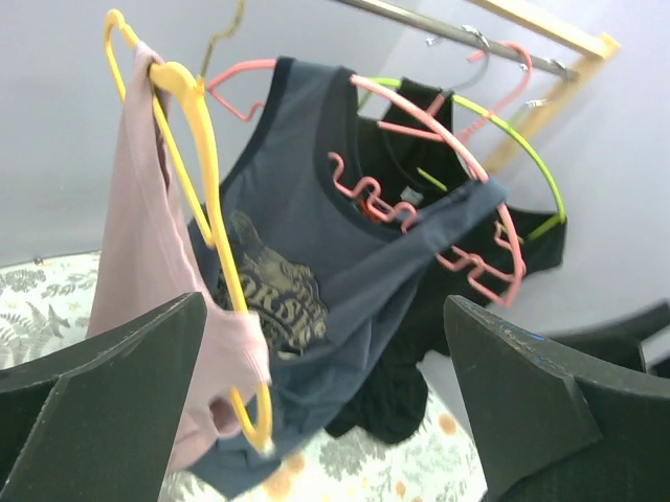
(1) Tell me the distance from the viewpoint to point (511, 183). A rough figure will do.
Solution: It's about 60 centimeters away.
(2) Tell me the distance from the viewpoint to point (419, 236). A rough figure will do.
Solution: It's about 43 centimeters away.
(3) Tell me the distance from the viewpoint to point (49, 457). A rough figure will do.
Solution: It's about 7 centimeters away.
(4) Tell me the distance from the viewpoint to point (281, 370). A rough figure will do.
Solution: It's about 56 centimeters away.
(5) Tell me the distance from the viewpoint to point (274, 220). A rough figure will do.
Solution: It's about 49 centimeters away.
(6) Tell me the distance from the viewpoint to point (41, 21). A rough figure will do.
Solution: It's about 42 centimeters away.
